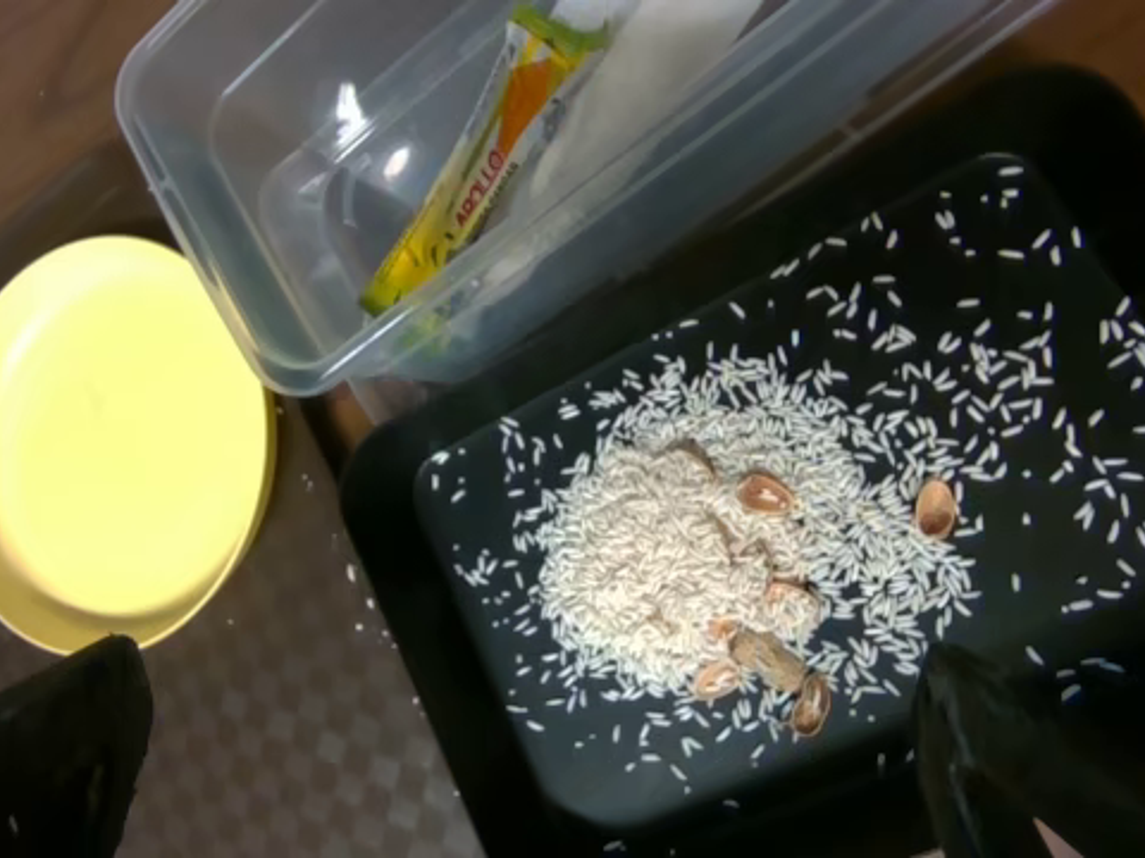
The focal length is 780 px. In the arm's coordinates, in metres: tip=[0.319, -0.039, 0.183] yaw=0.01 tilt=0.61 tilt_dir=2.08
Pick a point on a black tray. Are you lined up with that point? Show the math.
Black tray: at (1048, 117)
Where the gripper would land if lowered vertically: (692, 573)
Offset right in the picture ≈ 0.114 m
Offset up in the picture ≈ 0.146 m
Picture right, in the arm's axes = (cos(yaw), sin(yaw)) = (cos(0.01), sin(0.01)) = (1.000, 0.010)
Picture up, in the arm's axes = (-sin(yaw), cos(yaw)) = (-0.010, 1.000)
Move = offset right * picture right + offset up * picture up = 0.114 * (1.000, 0.010) + 0.146 * (-0.010, 1.000) = (0.113, 0.147) m
New position = tip + move = (0.319, -0.039) + (0.113, 0.147) = (0.432, 0.108) m
Distance to move = sqrt(0.113^2 + 0.147^2) = 0.185 m
Lined up (within 0.02 m)? 0.185 >= 0.02, so no
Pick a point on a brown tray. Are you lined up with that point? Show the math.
Brown tray: at (296, 771)
Where the gripper would land if lowered vertically: (692, 573)
Offset right in the picture ≈ -0.161 m
Offset up in the picture ≈ -0.085 m
Picture right, in the arm's axes = (cos(yaw), sin(yaw)) = (cos(0.01), sin(0.01)) = (1.000, 0.010)
Picture up, in the arm's axes = (-sin(yaw), cos(yaw)) = (-0.010, 1.000)
Move = offset right * picture right + offset up * picture up = -0.161 * (1.000, 0.010) + (-0.085) * (-0.010, 1.000) = (-0.160, -0.087) m
New position = tip + move = (0.319, -0.039) + (-0.160, -0.087) = (0.159, -0.126) m
Distance to move = sqrt((-0.160)^2 + (-0.087)^2) = 0.182 m
Lined up (within 0.02 m)? 0.182 >= 0.02, so no
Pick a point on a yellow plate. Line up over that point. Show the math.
Yellow plate: at (106, 432)
Where the gripper would land if lowered vertically: (692, 573)
Offset right in the picture ≈ -0.264 m
Offset up in the picture ≈ 0.057 m
Picture right, in the arm's axes = (cos(yaw), sin(yaw)) = (cos(0.01), sin(0.01)) = (1.000, 0.010)
Picture up, in the arm's axes = (-sin(yaw), cos(yaw)) = (-0.010, 1.000)
Move = offset right * picture right + offset up * picture up = -0.264 * (1.000, 0.010) + 0.057 * (-0.010, 1.000) = (-0.265, 0.054) m
New position = tip + move = (0.319, -0.039) + (-0.265, 0.054) = (0.054, 0.015) m
Distance to move = sqrt((-0.265)^2 + 0.054^2) = 0.270 m
Already lined up (within 0.02 m)? 0.270 >= 0.02, so no
